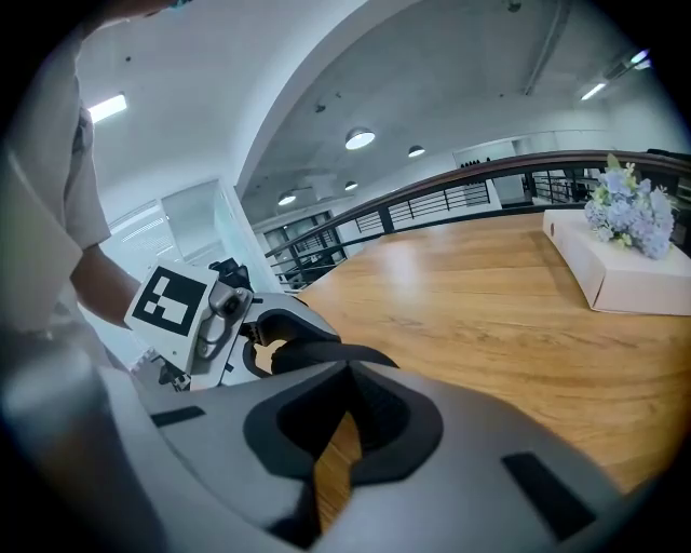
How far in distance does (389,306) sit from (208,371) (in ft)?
0.877

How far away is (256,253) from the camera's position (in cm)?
224.4

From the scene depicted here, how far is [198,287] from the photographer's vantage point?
11.4cm

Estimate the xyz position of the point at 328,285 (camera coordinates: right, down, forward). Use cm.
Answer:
(-5.8, 1.8, 50.1)

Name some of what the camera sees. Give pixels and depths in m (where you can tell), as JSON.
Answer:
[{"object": "case", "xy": [316, 351], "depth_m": 0.145}, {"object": "railing", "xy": [463, 199]}]

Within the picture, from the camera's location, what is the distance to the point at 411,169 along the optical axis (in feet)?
15.754

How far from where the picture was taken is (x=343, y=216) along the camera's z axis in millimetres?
1159

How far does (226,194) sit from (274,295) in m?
2.726

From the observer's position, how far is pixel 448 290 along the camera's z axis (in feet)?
0.845

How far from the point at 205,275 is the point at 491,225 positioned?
74.3 centimetres

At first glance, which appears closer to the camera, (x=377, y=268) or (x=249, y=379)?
(x=249, y=379)

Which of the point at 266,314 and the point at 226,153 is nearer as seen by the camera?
the point at 266,314

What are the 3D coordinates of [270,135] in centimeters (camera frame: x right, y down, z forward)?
(-82.7, -154.7, 131.7)

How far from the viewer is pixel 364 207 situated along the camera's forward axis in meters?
1.012

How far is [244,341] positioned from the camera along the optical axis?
0.134 m

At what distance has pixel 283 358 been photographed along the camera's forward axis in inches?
6.22

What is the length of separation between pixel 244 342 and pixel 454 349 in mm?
221
